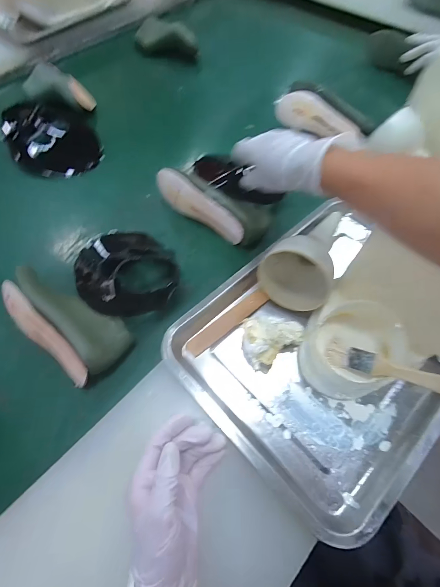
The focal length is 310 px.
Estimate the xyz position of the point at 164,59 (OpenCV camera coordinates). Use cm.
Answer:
(-15.3, -64.4, 84.8)

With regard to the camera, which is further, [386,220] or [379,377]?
[379,377]

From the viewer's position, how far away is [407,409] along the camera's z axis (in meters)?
0.351

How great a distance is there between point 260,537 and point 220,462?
0.075 metres

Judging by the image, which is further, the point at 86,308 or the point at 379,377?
the point at 86,308

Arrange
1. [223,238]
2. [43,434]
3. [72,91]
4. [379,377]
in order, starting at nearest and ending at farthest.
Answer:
[379,377]
[43,434]
[223,238]
[72,91]

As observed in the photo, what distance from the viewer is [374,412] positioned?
351 mm

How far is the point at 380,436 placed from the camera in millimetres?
339

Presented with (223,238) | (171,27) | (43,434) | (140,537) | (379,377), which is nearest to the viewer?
(140,537)

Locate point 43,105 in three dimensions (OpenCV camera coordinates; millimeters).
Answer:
(-350, -372, 607)

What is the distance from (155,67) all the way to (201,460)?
972 millimetres

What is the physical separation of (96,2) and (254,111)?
1.661 feet

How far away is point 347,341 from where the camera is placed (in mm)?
347

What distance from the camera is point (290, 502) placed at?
300 mm

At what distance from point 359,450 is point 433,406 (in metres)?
0.097

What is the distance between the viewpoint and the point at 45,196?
57.3cm

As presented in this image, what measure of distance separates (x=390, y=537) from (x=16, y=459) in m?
0.473

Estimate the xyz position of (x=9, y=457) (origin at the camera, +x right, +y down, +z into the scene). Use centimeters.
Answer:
(-26.1, 20.4, 37.5)

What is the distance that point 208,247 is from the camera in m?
0.529

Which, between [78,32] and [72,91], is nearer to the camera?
[72,91]

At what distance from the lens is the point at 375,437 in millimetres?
338

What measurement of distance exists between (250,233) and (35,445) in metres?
0.421

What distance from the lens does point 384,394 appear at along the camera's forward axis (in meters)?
0.360
